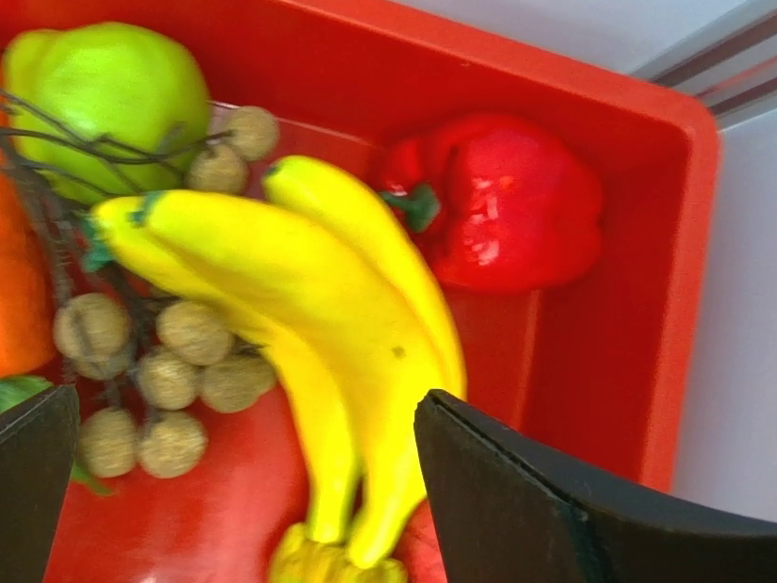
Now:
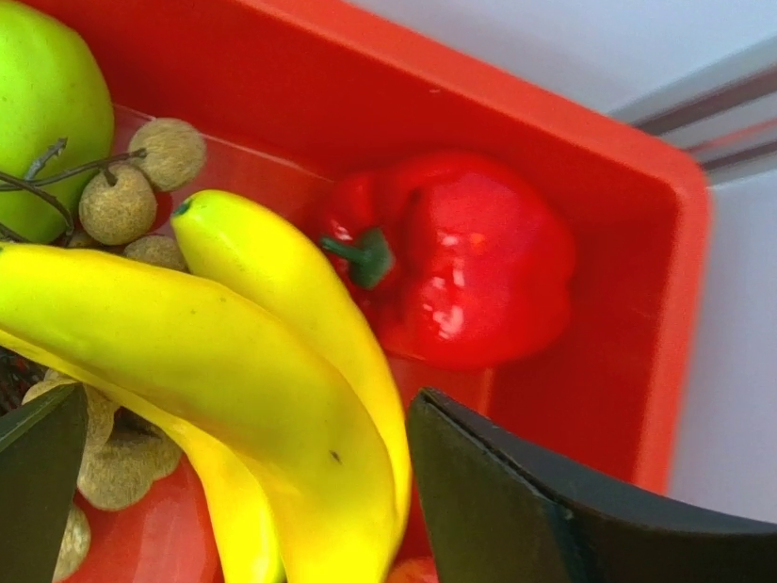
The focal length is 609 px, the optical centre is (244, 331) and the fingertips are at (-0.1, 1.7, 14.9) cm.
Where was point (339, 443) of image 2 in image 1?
[401, 340]
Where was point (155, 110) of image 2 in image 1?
[239, 101]
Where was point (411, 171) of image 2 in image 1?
[449, 132]
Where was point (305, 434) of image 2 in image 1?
[374, 331]
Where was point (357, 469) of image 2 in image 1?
[416, 363]
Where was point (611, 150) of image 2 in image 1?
[627, 102]
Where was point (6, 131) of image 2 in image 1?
[138, 121]
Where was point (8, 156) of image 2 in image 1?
[141, 139]
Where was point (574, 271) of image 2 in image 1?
[602, 209]
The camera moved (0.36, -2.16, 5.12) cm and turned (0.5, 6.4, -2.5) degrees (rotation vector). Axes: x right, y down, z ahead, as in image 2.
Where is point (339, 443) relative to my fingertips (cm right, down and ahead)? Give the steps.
Same point in image 1: (401, 340)
Lens distortion: small
With the camera's turn undone = (401, 340) rotated by (-0.5, -6.4, 2.5) degrees = (330, 350)
Parallax in y = 350 - 443 = -93 px
Pixels from centre = 350 - 331 = 19 px
Depth = (focal length · move down - pixels from centre · move ahead) / parallax = (609 · (-2.16) - 19 · 5.12) / (-93) = (-1315.44 - 97.28) / (-93) = -1412.72 / (-93) = 15.2 cm
Right of the camera = (x - centre x) · depth / focal length = (339 - 244) · 15.2 / 609 = 2.4 cm
Down from the camera = (y - centre y) · depth / focal length = (443 - 331) · 15.2 / 609 = 2.8 cm
Offset = (right, down, depth) - fingertips = (2.4, 2.8, 15.2) - (-0.1, 1.7, 14.9) = (2.5, 1.1, 0.3) cm
Between the fingers? maybe
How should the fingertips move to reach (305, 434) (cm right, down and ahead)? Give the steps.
Same point in image 1: (374, 331)
Lens distortion: small
With the camera's turn undone = (374, 331) rotated by (-0.5, -6.4, 2.5) degrees = (304, 340)
Parallax in y = 340 - 434 = -94 px
Pixels from centre = 340 - 331 = 9 px
Depth = (focal length · move down - pixels from centre · move ahead) / parallax = (609 · (-2.16) - 9 · 5.12) / (-94) = (-1315.44 - 46.08) / (-94) = -1361.52 / (-94) = 14.5 cm
Right of the camera = (x - centre x) · depth / focal length = (305 - 244) · 14.5 / 609 = 1.5 cm
Down from the camera = (y - centre y) · depth / focal length = (434 - 331) · 14.5 / 609 = 2.5 cm
Offset = (right, down, depth) - fingertips = (1.5, 2.5, 14.5) - (-0.1, 1.7, 14.9) = (1.6, 0.8, -0.4) cm
Between the fingers? yes
